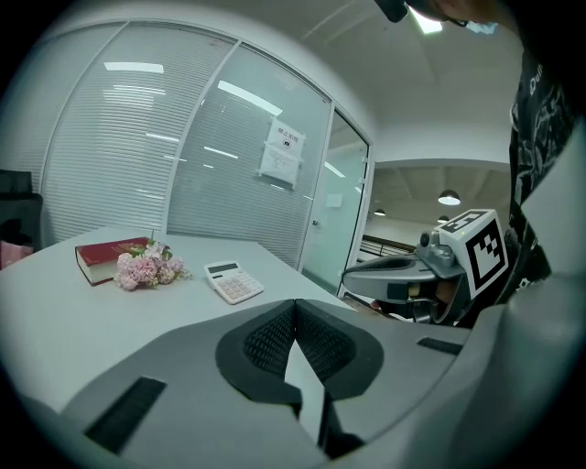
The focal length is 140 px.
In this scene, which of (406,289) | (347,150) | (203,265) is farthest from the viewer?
(347,150)

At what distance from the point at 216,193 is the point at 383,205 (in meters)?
3.70

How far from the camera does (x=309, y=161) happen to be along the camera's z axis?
1216 millimetres

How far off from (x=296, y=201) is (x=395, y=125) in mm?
2485

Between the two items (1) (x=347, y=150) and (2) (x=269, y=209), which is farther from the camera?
(1) (x=347, y=150)

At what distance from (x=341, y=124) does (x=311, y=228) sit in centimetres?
154.0

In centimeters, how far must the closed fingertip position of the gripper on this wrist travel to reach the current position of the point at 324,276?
228.9

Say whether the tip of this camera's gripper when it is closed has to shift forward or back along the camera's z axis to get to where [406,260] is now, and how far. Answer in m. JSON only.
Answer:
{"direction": "forward", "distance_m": 0.044}

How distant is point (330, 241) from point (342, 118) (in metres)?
1.83

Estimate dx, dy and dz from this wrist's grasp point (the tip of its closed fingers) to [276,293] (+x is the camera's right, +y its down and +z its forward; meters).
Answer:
(-0.055, 0.124, 0.282)

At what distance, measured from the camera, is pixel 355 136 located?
5.741ft

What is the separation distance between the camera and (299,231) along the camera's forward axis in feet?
4.33

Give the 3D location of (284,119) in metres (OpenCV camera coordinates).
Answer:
(-0.071, -0.976, 0.980)

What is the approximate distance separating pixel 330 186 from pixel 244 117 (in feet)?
5.99

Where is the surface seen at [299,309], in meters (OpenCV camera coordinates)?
(0.005, 0.056, 0.096)

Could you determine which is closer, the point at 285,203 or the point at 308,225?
the point at 285,203

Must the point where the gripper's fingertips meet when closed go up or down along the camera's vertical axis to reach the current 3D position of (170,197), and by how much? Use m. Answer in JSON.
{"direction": "up", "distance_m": 0.277}

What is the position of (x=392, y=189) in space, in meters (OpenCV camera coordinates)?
(2.547, -1.148, 3.005)

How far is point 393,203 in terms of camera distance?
2.99 m

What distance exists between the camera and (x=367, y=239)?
2.15 meters

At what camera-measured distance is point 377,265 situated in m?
0.18

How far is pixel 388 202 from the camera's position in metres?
3.08

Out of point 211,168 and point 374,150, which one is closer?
point 211,168

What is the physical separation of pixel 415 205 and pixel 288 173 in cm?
331.6

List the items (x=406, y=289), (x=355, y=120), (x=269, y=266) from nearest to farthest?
(x=406, y=289) < (x=269, y=266) < (x=355, y=120)

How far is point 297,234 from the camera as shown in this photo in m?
1.30

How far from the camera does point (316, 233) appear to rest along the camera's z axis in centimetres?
246.6
